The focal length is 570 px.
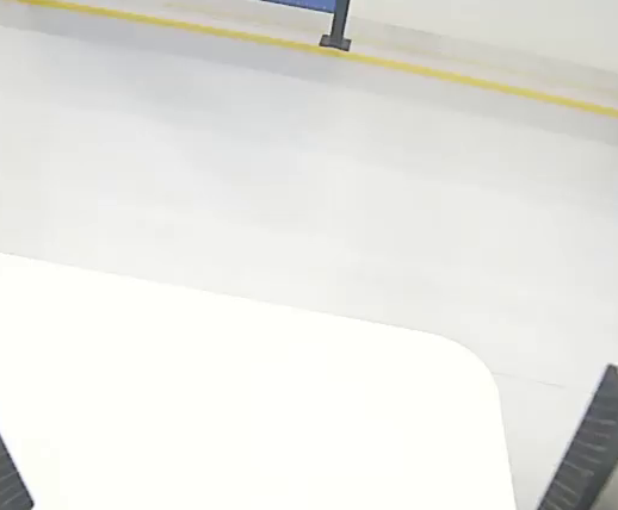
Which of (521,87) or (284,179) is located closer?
(284,179)

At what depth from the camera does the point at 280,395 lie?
1.254ft

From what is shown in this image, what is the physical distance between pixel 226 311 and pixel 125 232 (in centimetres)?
125.4

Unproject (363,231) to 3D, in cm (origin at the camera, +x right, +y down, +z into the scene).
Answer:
(17.9, -6.9, 178.8)

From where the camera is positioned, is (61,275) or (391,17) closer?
(61,275)

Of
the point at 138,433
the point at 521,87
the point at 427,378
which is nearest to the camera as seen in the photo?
the point at 138,433

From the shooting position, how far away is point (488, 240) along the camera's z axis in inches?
73.30

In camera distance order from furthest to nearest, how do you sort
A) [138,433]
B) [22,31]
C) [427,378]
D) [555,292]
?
[22,31] > [555,292] > [427,378] > [138,433]

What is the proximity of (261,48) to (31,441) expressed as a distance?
271.2 cm

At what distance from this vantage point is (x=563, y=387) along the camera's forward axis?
1.404m

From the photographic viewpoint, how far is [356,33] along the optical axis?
9.779 ft

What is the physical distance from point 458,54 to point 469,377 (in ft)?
9.136

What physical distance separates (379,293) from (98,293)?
1.206m

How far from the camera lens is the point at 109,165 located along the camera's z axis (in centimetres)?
187.3

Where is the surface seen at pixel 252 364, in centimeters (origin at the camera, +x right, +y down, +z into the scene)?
(-3.6, 7.6, 40.1)

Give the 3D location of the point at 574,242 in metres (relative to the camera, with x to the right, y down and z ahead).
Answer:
(0.863, -0.036, 1.931)

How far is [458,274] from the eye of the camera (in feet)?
5.574

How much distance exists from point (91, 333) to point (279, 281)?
1157 mm

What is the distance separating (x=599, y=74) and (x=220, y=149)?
6.268 ft

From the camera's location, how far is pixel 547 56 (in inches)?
113.93

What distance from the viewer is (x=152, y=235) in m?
1.619

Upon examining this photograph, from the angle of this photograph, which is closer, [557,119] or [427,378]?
[427,378]

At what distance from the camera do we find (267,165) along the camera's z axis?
2014mm
